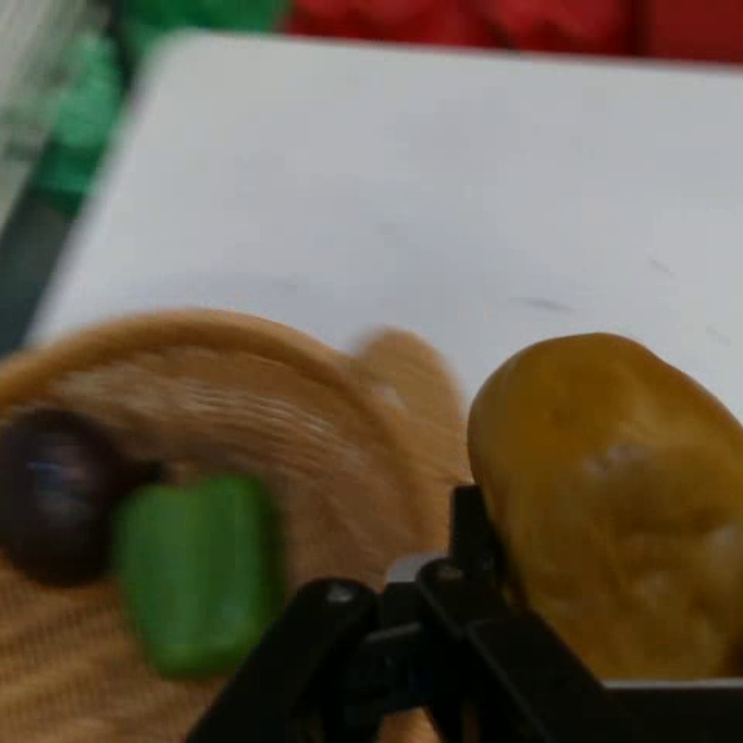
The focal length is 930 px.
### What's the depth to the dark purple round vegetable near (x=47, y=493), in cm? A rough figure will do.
41 centimeters

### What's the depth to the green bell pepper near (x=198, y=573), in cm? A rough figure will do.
39 centimeters

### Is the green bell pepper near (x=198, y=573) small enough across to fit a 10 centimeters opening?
yes

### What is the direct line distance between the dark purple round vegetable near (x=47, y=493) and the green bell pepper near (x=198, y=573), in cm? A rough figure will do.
8 centimeters

